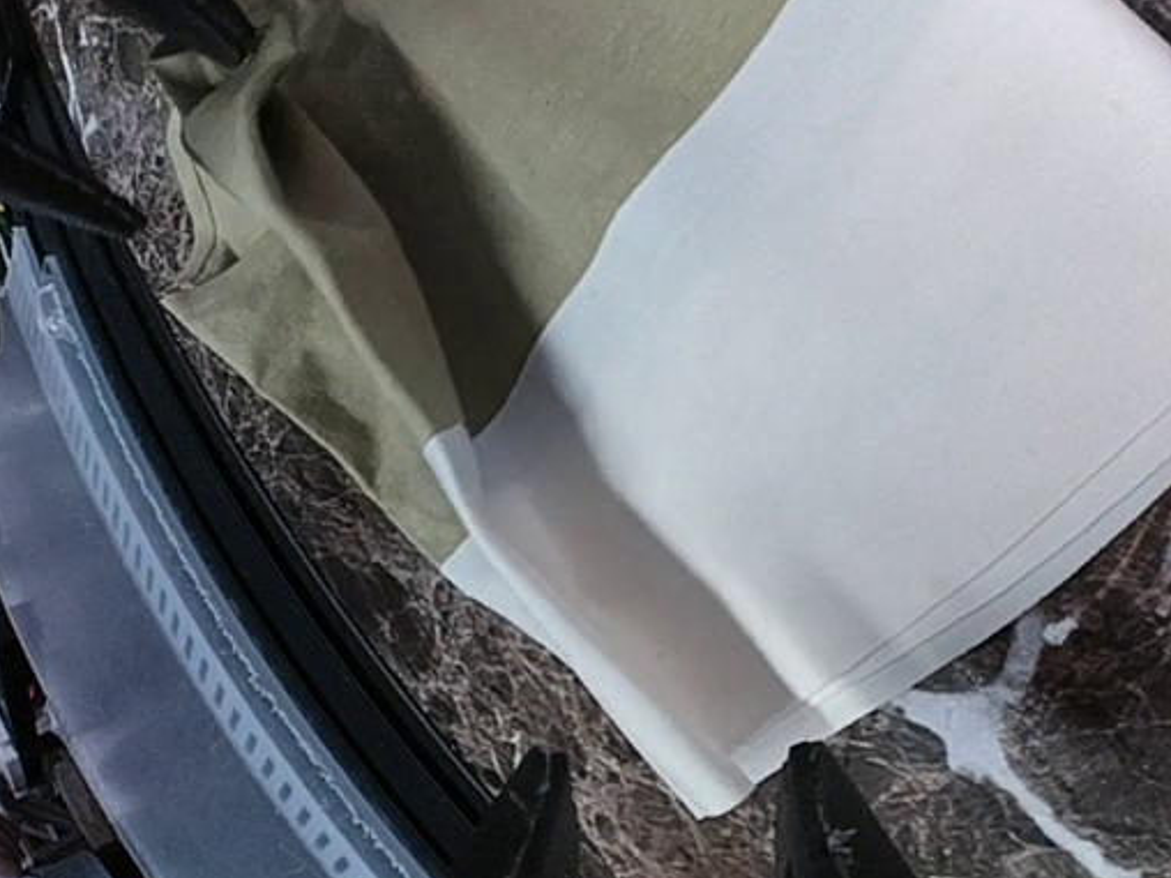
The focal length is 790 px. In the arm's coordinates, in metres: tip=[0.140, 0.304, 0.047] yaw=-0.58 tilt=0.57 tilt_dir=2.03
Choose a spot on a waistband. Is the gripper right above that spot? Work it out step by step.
Waistband: pixel (948, 300)
Spot straight below the gripper: (781, 694)
Gap right in the image ~ 0.024 m
Gap up in the image ~ 0.064 m
Image right, in the arm's axes = (cos(yaw), sin(yaw)) = (cos(-0.58), sin(-0.58)) = (0.836, -0.548)
Image up, in the arm's axes = (-sin(yaw), cos(yaw)) = (0.548, 0.836)
Move = gap right * image right + gap up * image up = 0.024 * (0.836, -0.548) + 0.064 * (0.548, 0.836) = (0.055, 0.040) m
Target = tip + move = (0.140, 0.304) + (0.055, 0.040) = (0.195, 0.344) m
Length of the move = sqrt(0.055**2 + 0.040**2) = 0.068 m
Lined up (within 0.02 m)? 0.068 >= 0.02, so no
